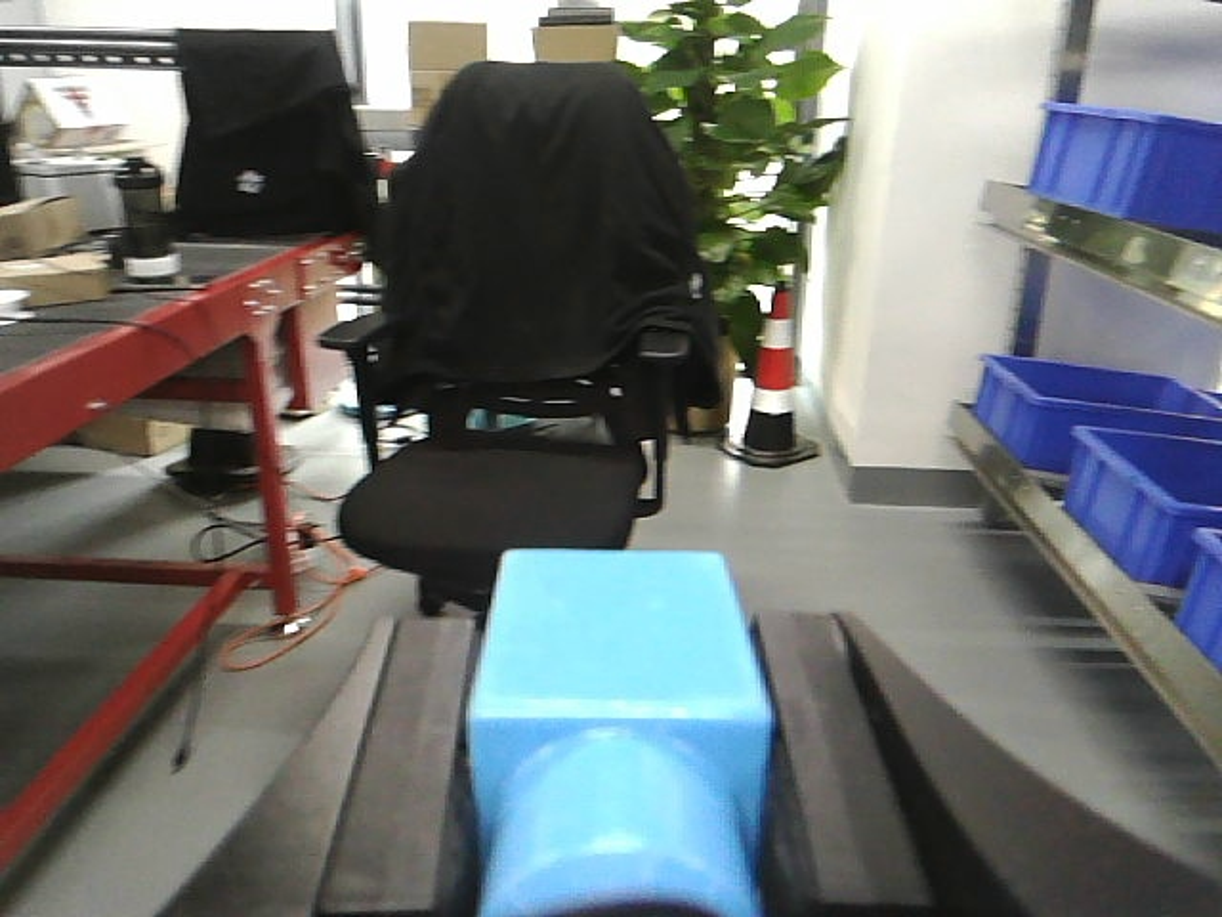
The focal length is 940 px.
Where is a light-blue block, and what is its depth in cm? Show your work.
Pixel: (615, 640)
Opposite edges: (466, 733), (774, 733)
Apparent size = 774 - 466 = 308 px
Physical size ≈ 2.9 cm
Depth = focal length * physical size / apparent size = 940 * 2.9 / 308 = 8.9 cm
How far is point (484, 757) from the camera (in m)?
0.088
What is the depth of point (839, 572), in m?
2.231
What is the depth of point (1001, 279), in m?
2.276
